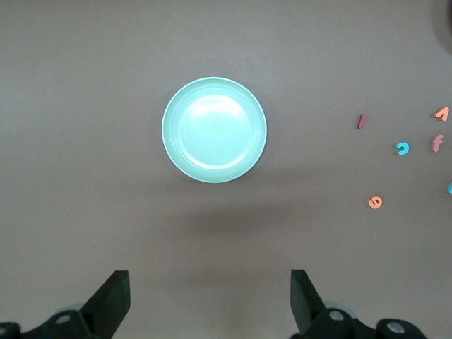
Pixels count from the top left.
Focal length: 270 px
The estimated width of the green plate located at x=214, y=125 is 19.6 cm.
The green plate located at x=214, y=125 has a depth from the camera of 53.1 cm.
